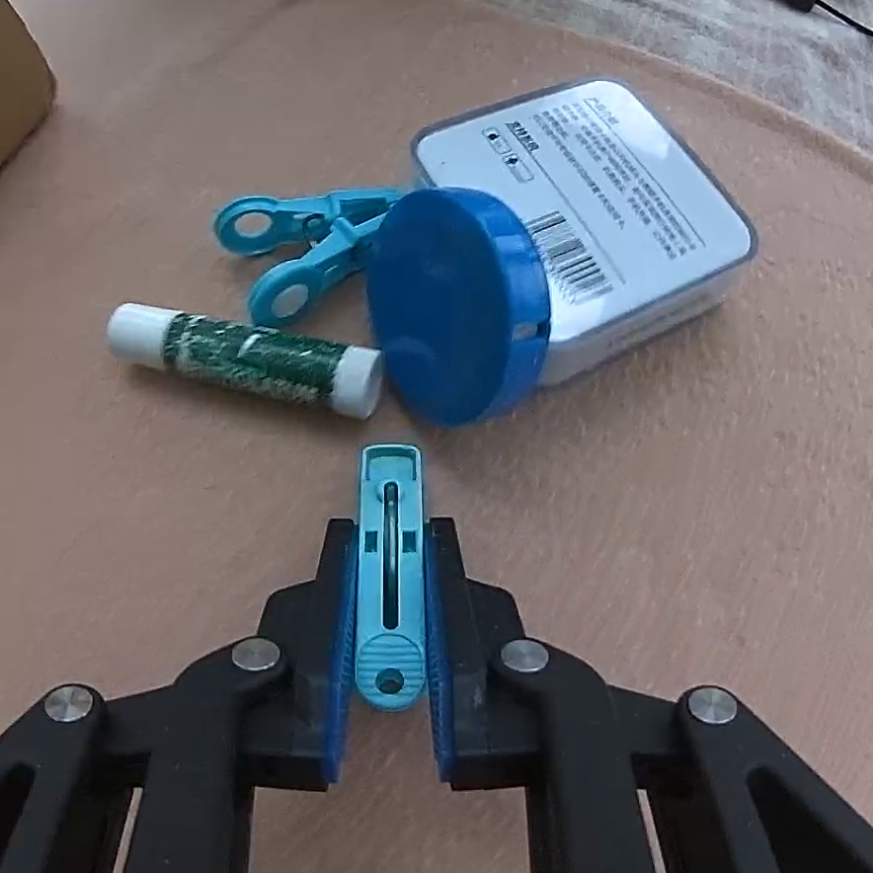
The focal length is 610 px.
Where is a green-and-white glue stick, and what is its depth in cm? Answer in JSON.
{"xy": [244, 360], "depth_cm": 13.6}
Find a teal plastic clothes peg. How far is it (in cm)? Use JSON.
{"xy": [388, 583], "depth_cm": 10.2}
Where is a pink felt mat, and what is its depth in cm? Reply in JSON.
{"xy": [781, 534], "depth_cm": 12.3}
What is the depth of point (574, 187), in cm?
13.5
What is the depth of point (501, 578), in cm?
12.7
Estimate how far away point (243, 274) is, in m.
0.163
